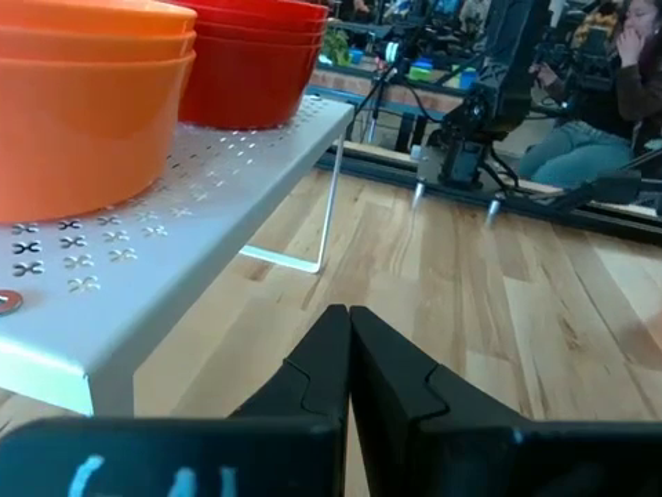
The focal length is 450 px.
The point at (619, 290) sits 50.3 cm from the camera.
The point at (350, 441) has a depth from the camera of 26.8 cm.
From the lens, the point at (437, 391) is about 6.6 cm away.
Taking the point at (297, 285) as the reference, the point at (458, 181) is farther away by 25.7 cm.
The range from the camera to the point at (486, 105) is 59.9 cm.
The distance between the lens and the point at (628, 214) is 68.3 cm.
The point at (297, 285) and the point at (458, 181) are 36.2 cm apart.
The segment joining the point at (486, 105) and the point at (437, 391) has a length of 60.3 cm.
